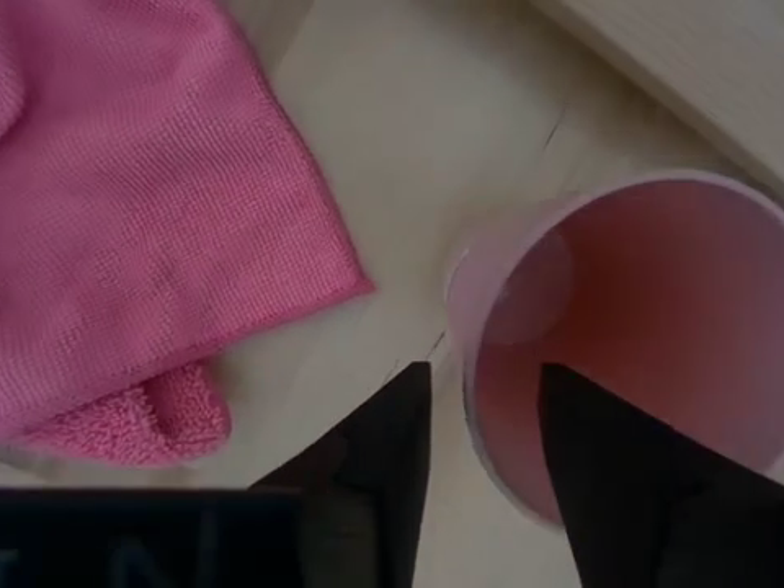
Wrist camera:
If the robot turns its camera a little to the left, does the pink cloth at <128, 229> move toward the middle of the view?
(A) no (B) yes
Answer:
B
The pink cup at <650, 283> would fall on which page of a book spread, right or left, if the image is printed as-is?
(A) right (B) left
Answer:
A
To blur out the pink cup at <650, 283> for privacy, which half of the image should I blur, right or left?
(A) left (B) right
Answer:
B
